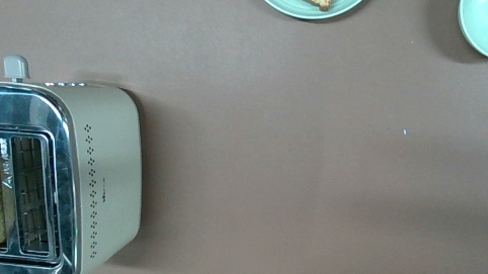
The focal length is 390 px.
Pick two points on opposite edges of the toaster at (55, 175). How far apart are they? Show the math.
Actual size ≈ 17.3 cm
Endpoints: (1, 175), (141, 175)
Size in the image = 141 − 1 = 140 px
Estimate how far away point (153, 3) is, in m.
0.560
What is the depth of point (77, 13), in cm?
57.1
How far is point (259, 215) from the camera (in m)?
0.607
